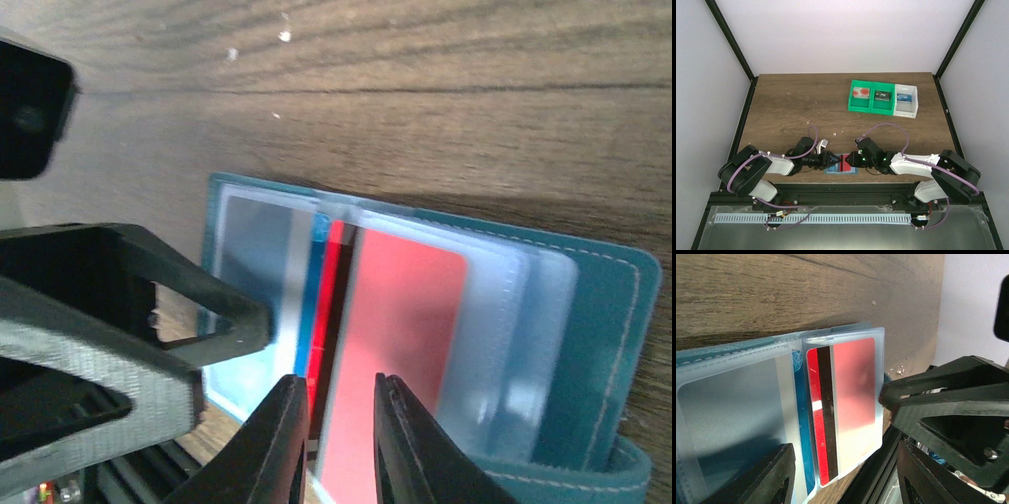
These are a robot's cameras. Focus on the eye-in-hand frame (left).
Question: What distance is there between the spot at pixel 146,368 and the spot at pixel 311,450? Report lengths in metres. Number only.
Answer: 0.067

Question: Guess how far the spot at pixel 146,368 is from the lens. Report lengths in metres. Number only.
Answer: 0.096

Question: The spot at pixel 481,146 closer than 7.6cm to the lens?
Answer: no

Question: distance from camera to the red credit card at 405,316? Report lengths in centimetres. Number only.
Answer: 10.8

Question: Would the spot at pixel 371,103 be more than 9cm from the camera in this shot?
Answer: yes

